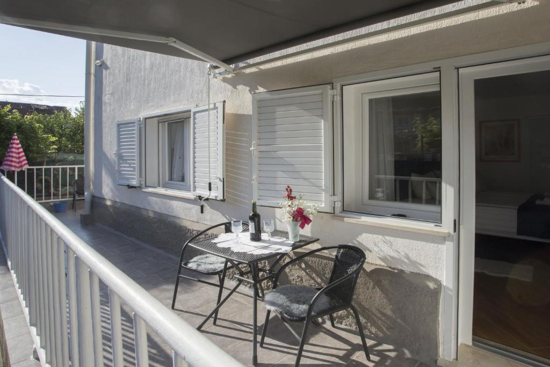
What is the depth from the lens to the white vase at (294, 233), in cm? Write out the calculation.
Edge pixels: (292, 221), (295, 242)
True span across the line of sight ≈ 19.0 cm
Apparent span = √((295 − 292)² + (242 − 221)²) = 21 px
Focal length ≈ 350 px
Distance from the camera = focal length × true span ÷ apparent span = 350 × 19.0 ÷ 21 = 316.7 cm
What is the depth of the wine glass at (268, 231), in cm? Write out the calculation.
Edge pixels: (269, 219), (269, 240)
True span across the line of sight ≈ 20.2 cm
Apparent span = 240 − 219 = 21 px
Distance from the camera = focal length × true span ÷ apparent span = 350 × 20.2 ÷ 21 = 336.7 cm
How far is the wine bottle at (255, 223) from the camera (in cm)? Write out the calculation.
Edge pixels: (254, 200), (255, 241)
True span across the line of sight ≈ 37.3 cm
Apparent span = √((255 − 254)² + (241 − 200)²) = 41 px
Distance from the camera = focal length × true span ÷ apparent span = 350 × 37.3 ÷ 41 = 318.4 cm
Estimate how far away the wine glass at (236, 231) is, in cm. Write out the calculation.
Edge pixels: (236, 219), (237, 242)
True span across the line of sight ≈ 21.3 cm
Apparent span = √((237 − 236)² + (242 − 219)²) = 23 px
Distance from the camera = focal length × true span ÷ apparent span = 350 × 21.3 ÷ 23 = 324.1 cm
